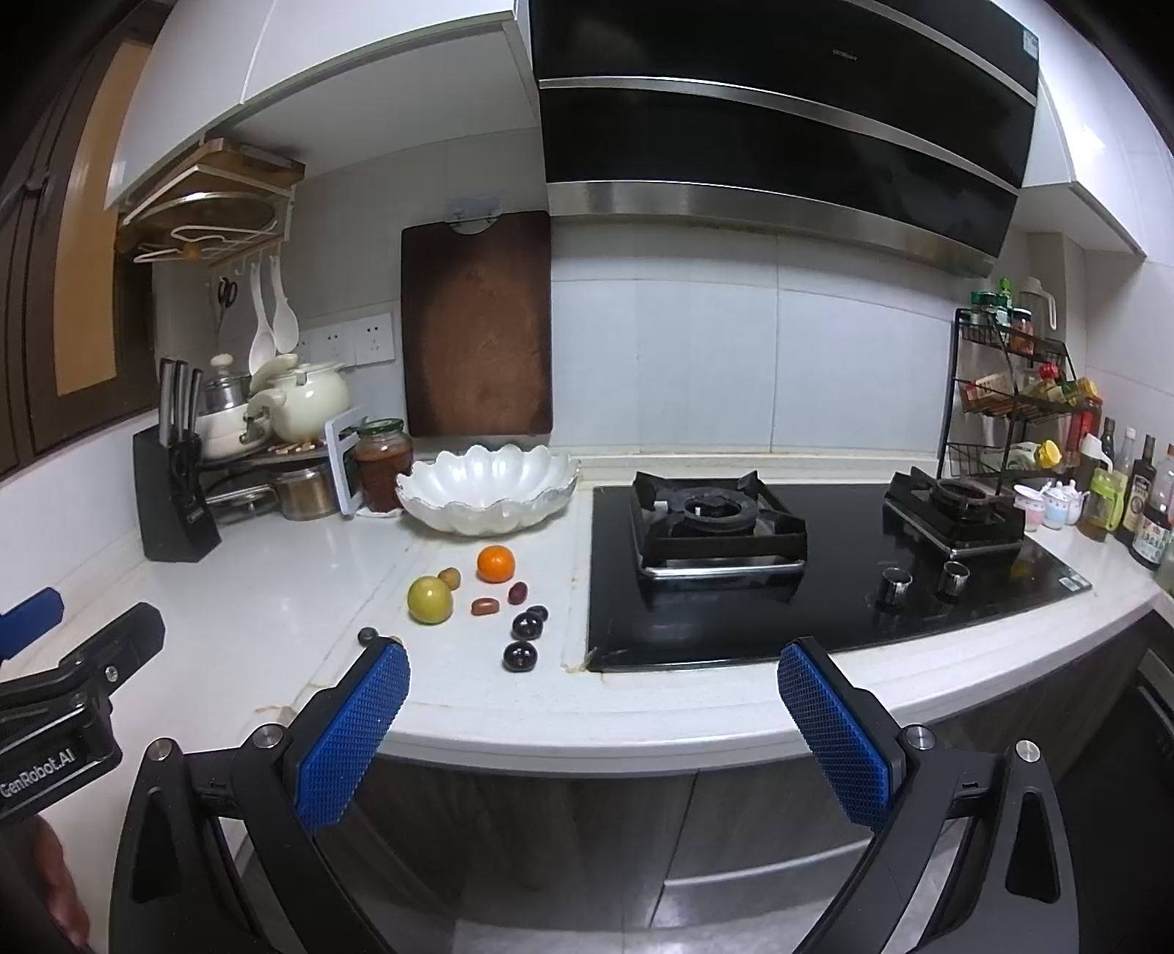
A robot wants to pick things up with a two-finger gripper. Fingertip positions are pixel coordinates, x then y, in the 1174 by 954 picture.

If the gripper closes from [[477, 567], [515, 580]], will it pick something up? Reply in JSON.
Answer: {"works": true}

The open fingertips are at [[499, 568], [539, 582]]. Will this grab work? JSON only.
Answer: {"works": false, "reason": "finger_hits_object"}

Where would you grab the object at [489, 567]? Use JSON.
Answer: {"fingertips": [[466, 582], [522, 560]]}

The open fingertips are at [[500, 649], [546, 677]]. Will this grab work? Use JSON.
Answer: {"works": true}

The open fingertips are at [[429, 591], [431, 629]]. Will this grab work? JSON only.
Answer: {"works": true}

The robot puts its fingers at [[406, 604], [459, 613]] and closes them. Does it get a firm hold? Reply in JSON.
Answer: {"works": true}

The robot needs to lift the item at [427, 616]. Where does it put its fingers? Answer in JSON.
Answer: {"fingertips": [[405, 613], [459, 604]]}

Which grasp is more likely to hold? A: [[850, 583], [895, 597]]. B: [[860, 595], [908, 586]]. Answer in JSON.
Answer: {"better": "B", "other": "finger_hits_object"}

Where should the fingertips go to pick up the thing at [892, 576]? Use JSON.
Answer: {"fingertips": [[869, 589], [913, 603]]}

